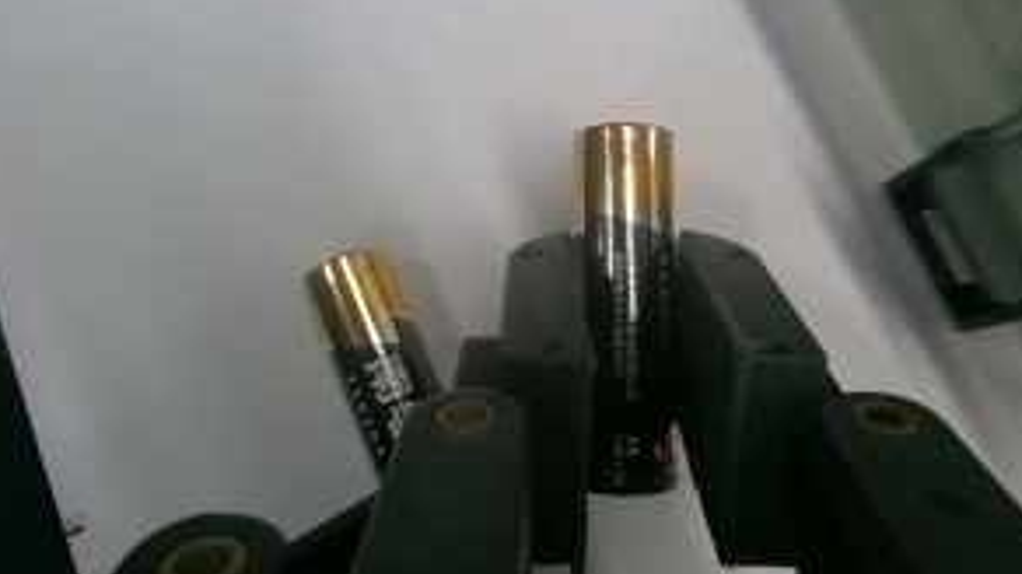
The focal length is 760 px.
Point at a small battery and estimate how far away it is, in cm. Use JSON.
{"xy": [358, 299], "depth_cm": 11.3}
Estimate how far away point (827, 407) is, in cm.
7.2
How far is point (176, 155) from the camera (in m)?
0.13
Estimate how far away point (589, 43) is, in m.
0.14
